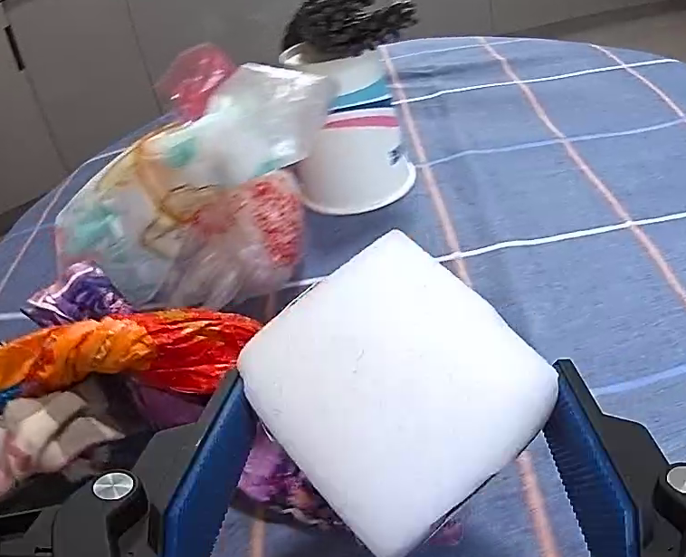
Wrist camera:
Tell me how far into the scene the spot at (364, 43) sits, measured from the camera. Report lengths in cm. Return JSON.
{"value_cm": 24}
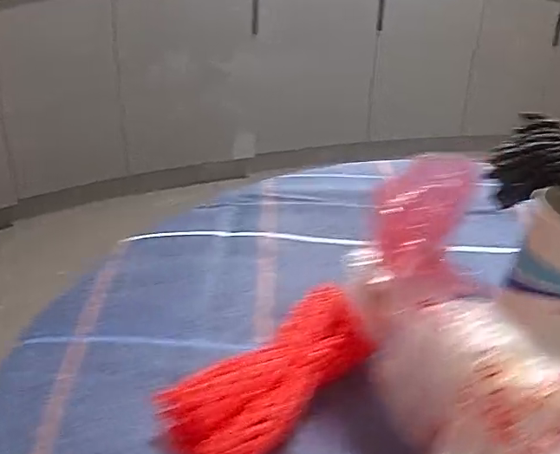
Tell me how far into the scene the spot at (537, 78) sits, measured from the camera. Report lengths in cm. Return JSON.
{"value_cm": 203}
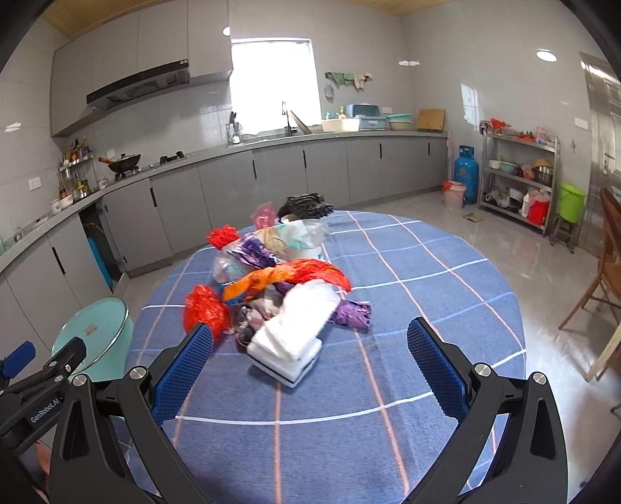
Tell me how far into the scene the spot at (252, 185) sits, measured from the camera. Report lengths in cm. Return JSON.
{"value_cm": 180}
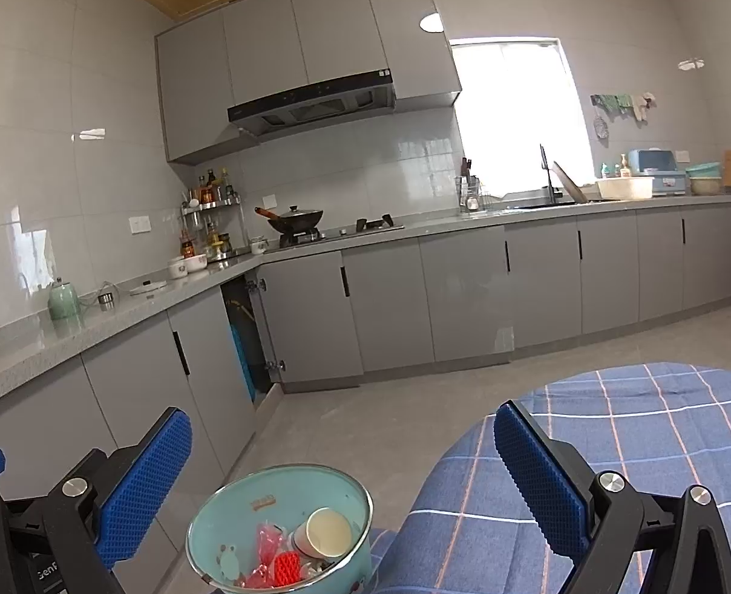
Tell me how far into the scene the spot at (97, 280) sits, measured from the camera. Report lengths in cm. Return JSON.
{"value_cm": 134}
